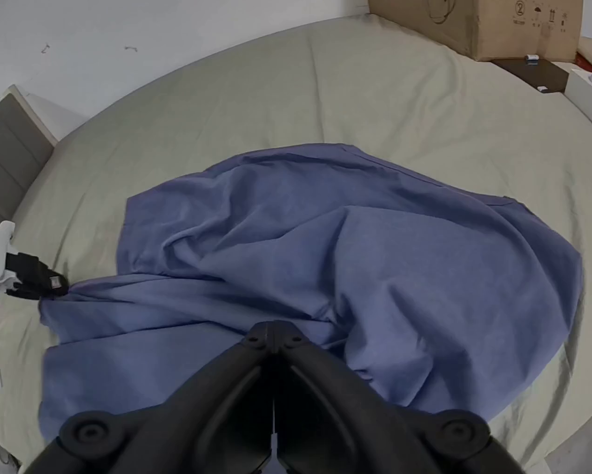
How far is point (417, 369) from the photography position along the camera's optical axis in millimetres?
170

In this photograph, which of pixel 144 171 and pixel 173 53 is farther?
pixel 173 53

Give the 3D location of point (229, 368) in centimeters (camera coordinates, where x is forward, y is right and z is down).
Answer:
(7.4, -2.0, 4.1)

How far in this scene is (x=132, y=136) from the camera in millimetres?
523

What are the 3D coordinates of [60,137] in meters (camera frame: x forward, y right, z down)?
(0.844, -1.103, -0.449)

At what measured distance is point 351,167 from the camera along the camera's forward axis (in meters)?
0.29

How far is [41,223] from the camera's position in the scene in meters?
0.44

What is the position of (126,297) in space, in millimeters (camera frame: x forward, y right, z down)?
(240, -179, 68)

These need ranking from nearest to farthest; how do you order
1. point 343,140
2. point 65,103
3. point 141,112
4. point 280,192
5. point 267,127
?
1. point 280,192
2. point 343,140
3. point 267,127
4. point 141,112
5. point 65,103

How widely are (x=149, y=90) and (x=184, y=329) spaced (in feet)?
2.88

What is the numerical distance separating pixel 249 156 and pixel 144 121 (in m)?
0.44

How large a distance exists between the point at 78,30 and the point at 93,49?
107mm

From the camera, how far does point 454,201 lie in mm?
231

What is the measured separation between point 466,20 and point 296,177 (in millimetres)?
570

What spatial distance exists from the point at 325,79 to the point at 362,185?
0.993 feet

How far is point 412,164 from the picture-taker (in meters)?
0.29

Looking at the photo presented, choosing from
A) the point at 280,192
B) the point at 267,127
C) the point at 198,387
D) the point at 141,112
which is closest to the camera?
the point at 198,387

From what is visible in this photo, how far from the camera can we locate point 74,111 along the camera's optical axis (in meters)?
0.78

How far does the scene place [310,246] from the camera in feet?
0.76

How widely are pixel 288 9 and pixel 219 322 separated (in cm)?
102.3

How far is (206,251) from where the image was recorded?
0.858 feet

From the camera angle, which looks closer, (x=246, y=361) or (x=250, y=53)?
(x=246, y=361)

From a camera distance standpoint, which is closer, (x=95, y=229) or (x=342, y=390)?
(x=342, y=390)
